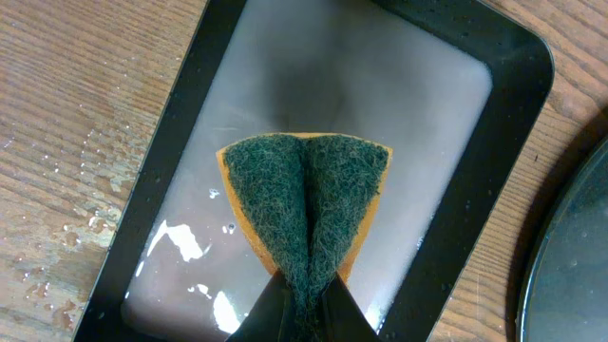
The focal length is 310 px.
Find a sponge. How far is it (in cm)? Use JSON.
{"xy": [305, 179], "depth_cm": 9.6}
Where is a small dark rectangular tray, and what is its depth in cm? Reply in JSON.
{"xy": [465, 23], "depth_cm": 18.1}
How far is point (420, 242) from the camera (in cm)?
21.7
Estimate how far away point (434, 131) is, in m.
0.209
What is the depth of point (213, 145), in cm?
19.1
